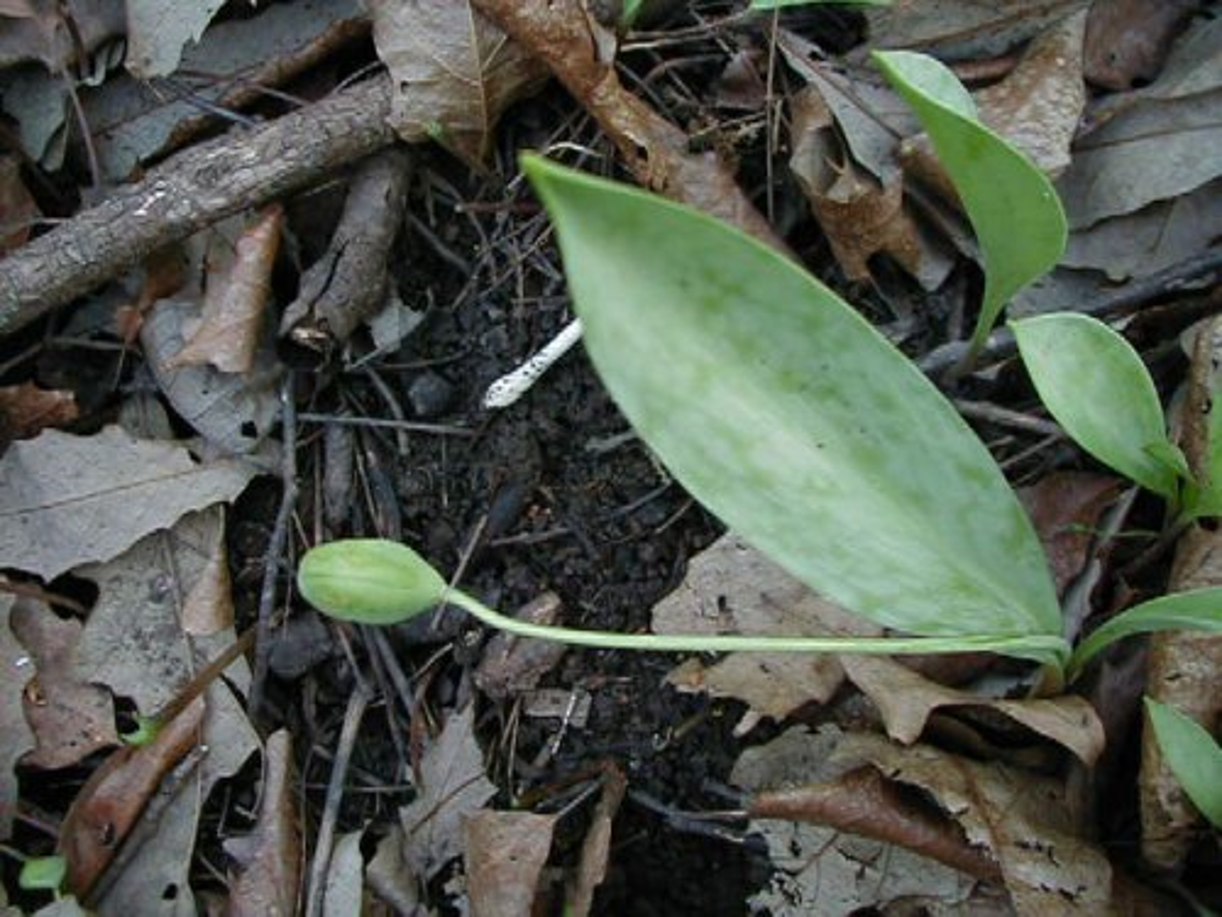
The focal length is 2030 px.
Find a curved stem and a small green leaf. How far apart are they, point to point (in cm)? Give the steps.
Curved stem: at (758, 644), depth: about 28.0 cm
Small green leaf: at (793, 416), depth: about 26.9 cm
Difference across the image: about 3.1 cm
Depth difference = 28.0 - 26.9 = 1.1 cm
Distance = sqrt(difference across the image^2 + depth difference^2) = sqrt(3.1^2 + 1.1^2) = 3.3 cm
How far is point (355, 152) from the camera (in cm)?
37.0
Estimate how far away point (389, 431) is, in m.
0.370
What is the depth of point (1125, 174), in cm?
35.6
